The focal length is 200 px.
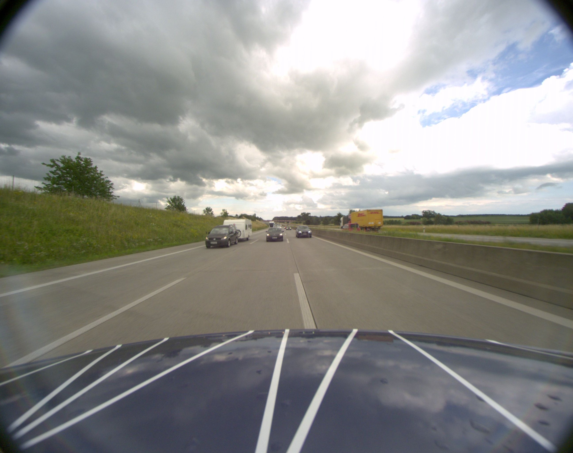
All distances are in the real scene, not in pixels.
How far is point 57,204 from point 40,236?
334 inches

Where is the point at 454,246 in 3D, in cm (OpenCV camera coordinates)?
(509, 56, 615)

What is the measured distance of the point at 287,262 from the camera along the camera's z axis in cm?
891

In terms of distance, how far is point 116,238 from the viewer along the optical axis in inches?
675

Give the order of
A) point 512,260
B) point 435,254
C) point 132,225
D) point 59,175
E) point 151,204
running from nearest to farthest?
point 512,260, point 435,254, point 132,225, point 59,175, point 151,204

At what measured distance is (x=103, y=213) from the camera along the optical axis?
21.6 meters

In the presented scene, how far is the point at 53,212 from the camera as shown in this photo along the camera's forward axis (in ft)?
54.0

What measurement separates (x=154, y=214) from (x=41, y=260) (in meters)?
21.9

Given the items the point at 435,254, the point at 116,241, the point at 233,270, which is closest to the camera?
the point at 435,254

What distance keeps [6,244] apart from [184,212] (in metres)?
36.2

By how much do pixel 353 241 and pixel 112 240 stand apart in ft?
63.7

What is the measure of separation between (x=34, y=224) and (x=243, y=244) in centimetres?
1410

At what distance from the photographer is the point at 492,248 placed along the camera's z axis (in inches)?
239

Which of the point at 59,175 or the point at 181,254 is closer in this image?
the point at 181,254

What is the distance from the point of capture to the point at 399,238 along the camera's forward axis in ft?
31.1

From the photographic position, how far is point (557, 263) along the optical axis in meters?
3.61

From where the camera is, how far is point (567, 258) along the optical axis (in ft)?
13.0

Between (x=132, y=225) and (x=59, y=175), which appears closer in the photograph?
(x=132, y=225)

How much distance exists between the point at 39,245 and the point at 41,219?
4418 mm

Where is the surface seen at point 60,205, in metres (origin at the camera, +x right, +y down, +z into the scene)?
(-20.81, -2.13, 18.40)

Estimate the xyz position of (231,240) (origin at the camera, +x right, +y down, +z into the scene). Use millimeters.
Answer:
(-4573, 929, 16403)

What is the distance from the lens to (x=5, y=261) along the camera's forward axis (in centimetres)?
987

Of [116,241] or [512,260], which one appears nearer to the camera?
[512,260]
